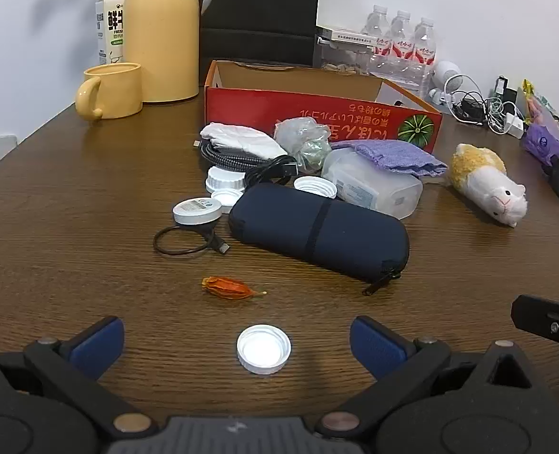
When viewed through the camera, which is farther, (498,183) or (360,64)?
(360,64)

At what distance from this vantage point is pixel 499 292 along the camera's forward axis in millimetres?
264

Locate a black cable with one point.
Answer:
(188, 242)

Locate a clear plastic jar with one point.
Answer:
(371, 188)

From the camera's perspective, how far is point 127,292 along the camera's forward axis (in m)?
0.22

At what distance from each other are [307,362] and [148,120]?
43.6 cm

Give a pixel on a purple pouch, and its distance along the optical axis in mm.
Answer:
(393, 157), 332 mm

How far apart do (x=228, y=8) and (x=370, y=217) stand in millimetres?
577

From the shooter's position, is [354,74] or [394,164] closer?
[394,164]

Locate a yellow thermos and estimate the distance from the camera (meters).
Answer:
(162,19), 0.489 meters

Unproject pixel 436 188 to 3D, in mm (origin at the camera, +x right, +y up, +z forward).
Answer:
(195, 47, 408)

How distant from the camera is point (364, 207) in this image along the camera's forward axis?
0.29 m

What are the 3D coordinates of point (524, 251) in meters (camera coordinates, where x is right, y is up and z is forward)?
(0.269, -0.025, 0.320)

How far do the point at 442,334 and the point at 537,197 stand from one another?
394 millimetres

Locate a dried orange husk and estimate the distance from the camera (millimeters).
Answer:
(232,288), 222 millimeters

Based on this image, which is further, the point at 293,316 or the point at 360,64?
the point at 360,64

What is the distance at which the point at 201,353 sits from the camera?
191mm

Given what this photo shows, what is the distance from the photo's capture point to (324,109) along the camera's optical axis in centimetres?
42.8

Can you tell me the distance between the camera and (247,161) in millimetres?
333

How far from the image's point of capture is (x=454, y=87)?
0.77 metres

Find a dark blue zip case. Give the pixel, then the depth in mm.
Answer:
[319, 235], 257 mm

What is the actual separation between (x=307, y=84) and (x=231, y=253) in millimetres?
467

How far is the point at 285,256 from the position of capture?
10.65 inches
